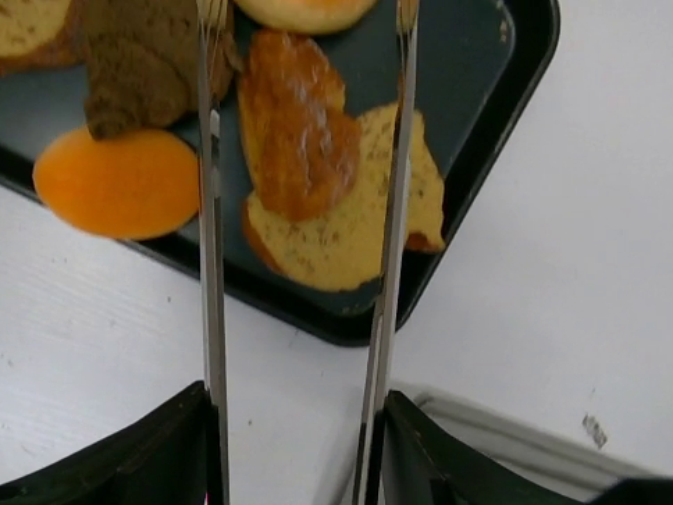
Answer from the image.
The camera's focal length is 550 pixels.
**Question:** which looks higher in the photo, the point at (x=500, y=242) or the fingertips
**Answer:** The point at (x=500, y=242)

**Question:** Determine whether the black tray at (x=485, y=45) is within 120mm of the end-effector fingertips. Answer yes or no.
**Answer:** No

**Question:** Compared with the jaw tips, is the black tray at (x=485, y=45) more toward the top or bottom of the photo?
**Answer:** Top

